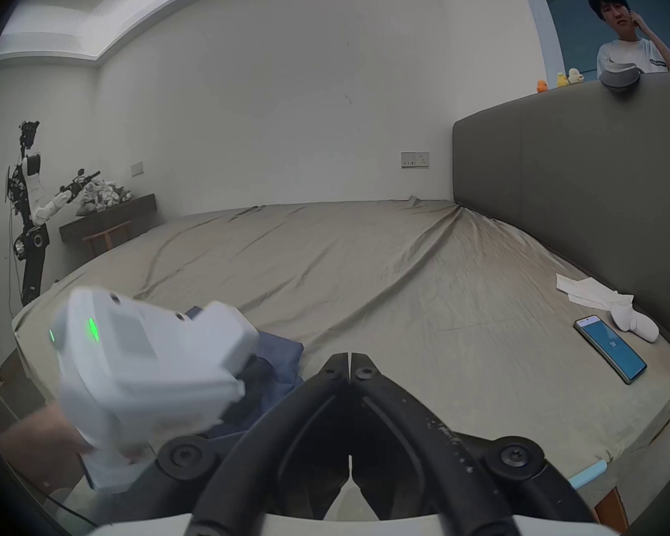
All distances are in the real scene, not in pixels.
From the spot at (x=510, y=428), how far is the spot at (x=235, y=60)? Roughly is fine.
Close to 199 cm.
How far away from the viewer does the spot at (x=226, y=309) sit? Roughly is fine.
About 18 cm.
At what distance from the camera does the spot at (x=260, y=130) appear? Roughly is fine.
Somewhere near 130 cm.
